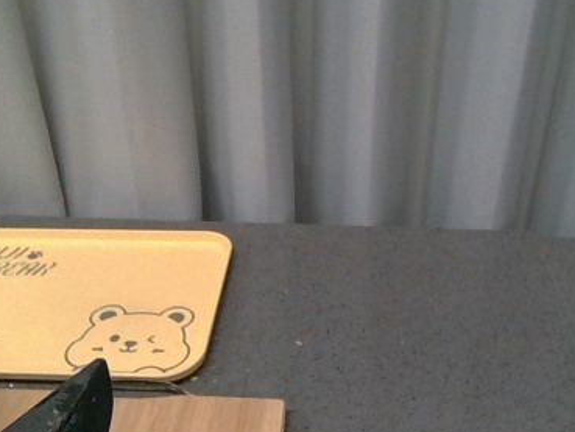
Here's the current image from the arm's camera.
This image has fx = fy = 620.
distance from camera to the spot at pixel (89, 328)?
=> That's 56.5 cm.
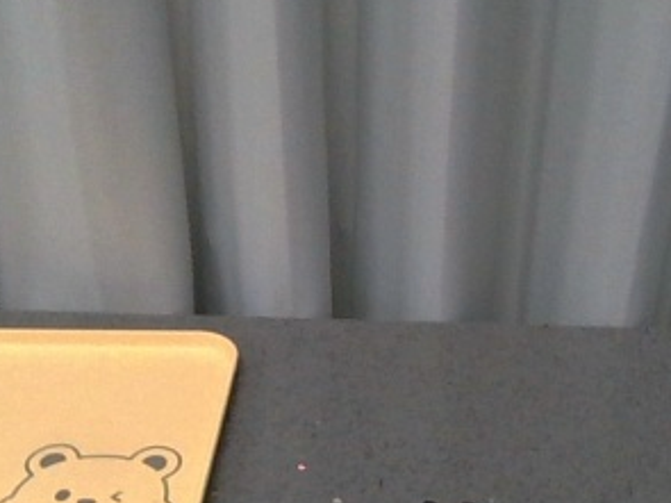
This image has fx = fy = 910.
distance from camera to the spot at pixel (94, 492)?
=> That's 53.1 cm.
